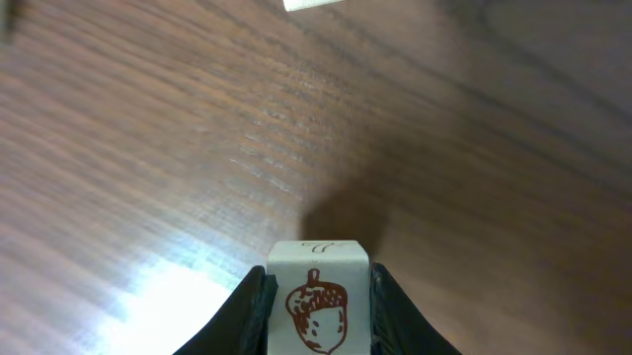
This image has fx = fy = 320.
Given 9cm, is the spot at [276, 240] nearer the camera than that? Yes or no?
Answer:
no
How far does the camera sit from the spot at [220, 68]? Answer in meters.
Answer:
roughly 0.141m
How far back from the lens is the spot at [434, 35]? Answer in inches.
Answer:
roughly 5.5in
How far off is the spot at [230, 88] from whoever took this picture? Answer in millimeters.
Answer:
roughly 141mm
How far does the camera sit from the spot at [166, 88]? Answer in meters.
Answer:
roughly 0.142m
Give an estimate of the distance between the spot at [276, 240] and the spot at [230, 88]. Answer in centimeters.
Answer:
roughly 7.0cm
